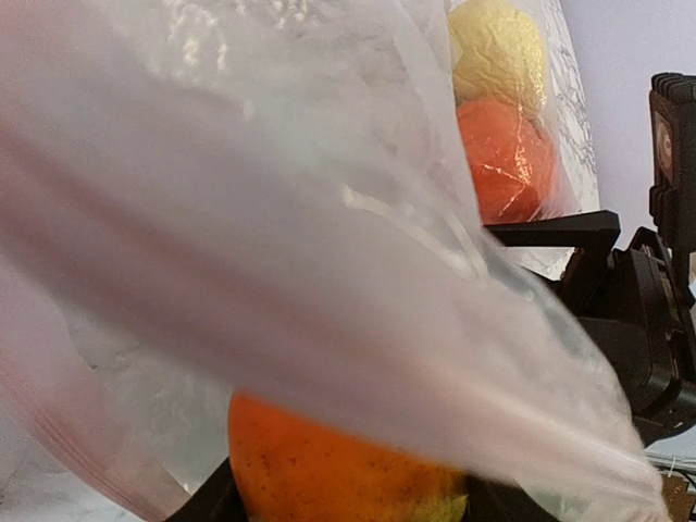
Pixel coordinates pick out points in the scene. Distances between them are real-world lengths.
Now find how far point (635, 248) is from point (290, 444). 0.185 m
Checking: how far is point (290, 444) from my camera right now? 0.065 m
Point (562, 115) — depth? 0.420 m
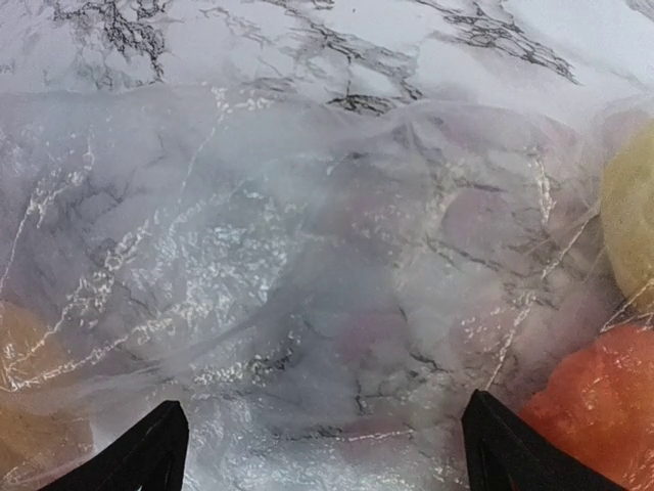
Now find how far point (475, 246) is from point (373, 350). 0.053 m
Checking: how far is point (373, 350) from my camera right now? 0.120 m
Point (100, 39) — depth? 0.164 m
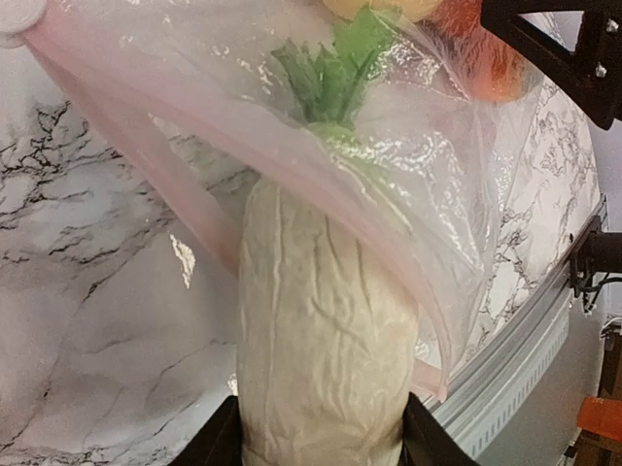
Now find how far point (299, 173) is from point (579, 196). 0.505 m
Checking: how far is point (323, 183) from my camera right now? 0.080 m
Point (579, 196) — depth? 0.384 m
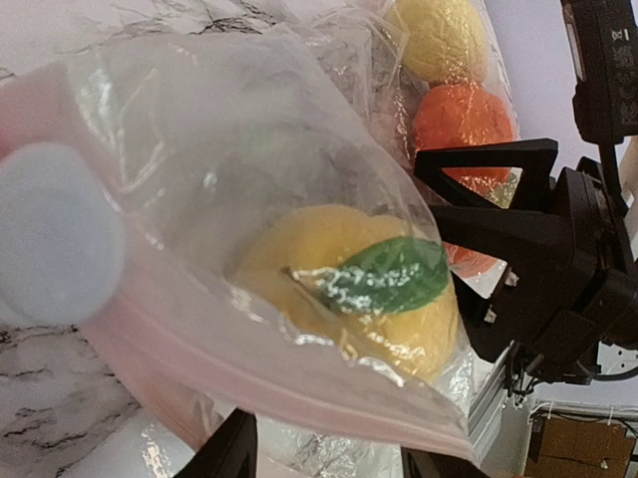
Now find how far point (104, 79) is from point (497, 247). 0.148 m
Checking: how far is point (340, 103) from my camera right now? 0.179 m
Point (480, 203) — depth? 0.175 m
